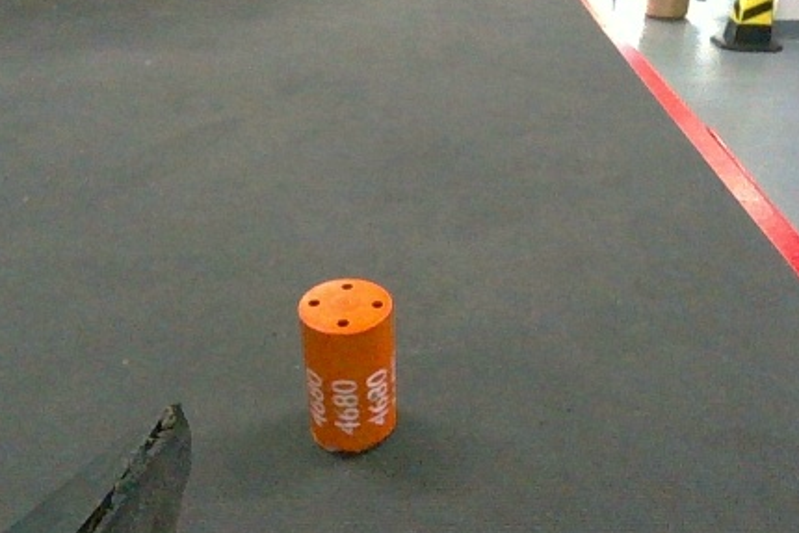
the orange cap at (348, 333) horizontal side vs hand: left
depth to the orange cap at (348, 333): 34 centimetres
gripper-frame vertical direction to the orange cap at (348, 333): down
